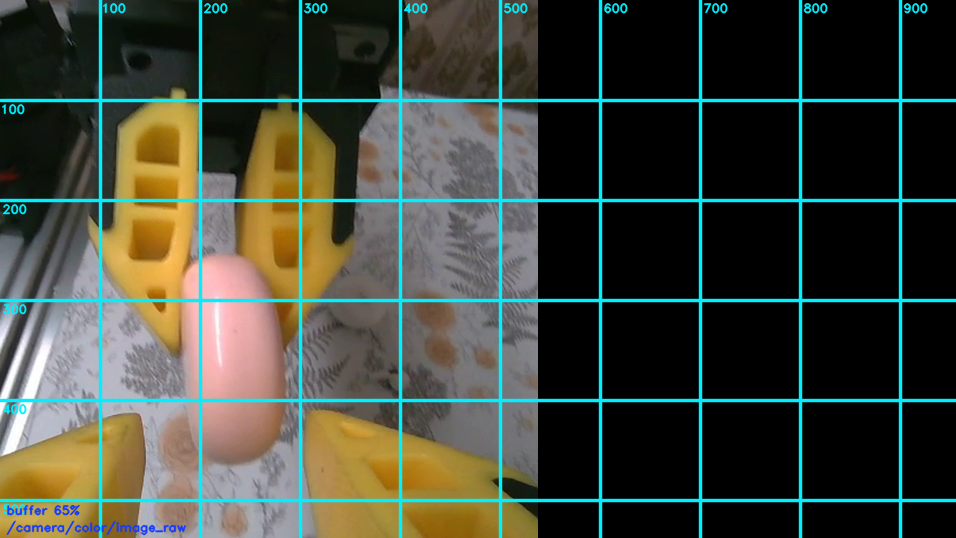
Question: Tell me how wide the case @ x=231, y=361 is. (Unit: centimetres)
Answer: About 2.2 centimeters

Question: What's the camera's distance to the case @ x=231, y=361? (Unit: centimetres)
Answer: About 8.6 centimeters

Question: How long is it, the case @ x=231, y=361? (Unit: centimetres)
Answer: About 4.4 centimeters

